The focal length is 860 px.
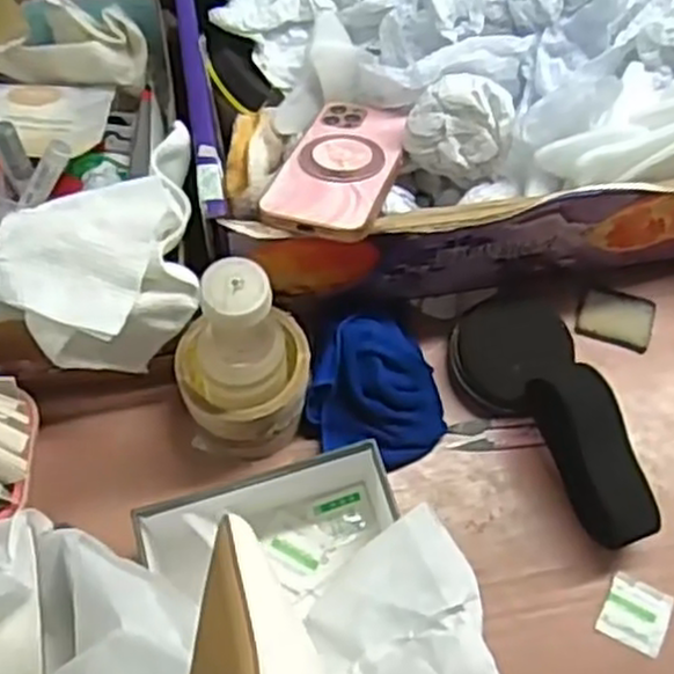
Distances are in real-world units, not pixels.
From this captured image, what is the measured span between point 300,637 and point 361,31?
1.502 ft

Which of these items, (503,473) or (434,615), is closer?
(434,615)

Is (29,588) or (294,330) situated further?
(294,330)

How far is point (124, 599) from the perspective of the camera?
0.43m

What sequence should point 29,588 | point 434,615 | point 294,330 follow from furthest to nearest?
point 294,330, point 29,588, point 434,615

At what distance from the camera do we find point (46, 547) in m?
0.55

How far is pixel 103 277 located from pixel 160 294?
0.04 meters

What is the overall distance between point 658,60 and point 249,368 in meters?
0.36

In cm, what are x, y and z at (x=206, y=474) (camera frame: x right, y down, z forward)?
(-9.5, 10.0, 63.4)

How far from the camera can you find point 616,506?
562 millimetres

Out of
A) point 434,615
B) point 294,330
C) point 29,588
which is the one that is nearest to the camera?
point 434,615

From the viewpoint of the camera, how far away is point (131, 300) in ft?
1.78

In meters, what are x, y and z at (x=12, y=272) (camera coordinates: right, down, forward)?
(-0.204, -0.041, 0.545)

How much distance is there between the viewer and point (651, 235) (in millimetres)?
647

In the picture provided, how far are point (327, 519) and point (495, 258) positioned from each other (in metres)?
0.23

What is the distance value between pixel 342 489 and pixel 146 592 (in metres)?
0.20

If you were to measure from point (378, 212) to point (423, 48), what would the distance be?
0.445 ft

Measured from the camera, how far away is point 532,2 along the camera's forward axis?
585 mm

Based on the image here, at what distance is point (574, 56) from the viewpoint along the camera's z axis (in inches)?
23.49

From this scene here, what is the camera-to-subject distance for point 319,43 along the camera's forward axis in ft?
2.02

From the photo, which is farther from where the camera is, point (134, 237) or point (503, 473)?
point (503, 473)

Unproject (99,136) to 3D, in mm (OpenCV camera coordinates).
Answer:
(-179, -151, 647)

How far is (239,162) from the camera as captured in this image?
603mm
